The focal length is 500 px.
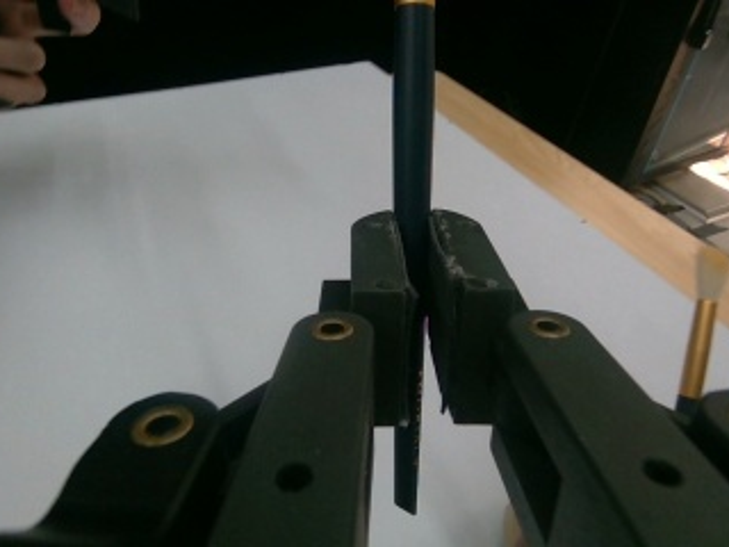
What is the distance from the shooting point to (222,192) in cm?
42.4

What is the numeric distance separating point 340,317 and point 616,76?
60.87 inches

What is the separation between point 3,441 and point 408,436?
9.83 inches

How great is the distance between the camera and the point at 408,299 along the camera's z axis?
2.98 inches

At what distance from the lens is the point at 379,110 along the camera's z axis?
1.801 feet

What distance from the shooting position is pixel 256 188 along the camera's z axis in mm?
430

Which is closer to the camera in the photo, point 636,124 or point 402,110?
point 402,110

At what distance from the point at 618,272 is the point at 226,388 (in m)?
0.28

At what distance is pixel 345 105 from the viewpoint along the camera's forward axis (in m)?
0.56

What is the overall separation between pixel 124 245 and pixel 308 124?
0.23 metres

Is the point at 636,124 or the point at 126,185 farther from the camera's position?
the point at 636,124

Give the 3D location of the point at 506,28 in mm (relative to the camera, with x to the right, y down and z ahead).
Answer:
(427, -734, 1459)

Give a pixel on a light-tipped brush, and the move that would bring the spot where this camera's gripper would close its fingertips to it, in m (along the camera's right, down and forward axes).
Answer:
(698, 343), offset (0.105, 0.018, 0.058)

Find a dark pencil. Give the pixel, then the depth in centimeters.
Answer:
[413, 137], 9.0 centimeters

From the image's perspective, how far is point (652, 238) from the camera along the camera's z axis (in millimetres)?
418

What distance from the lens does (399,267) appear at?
0.257 ft

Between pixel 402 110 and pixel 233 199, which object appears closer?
pixel 402 110

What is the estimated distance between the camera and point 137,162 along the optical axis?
45.6cm

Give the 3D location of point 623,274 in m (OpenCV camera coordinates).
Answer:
(0.191, 0.001, 0.357)
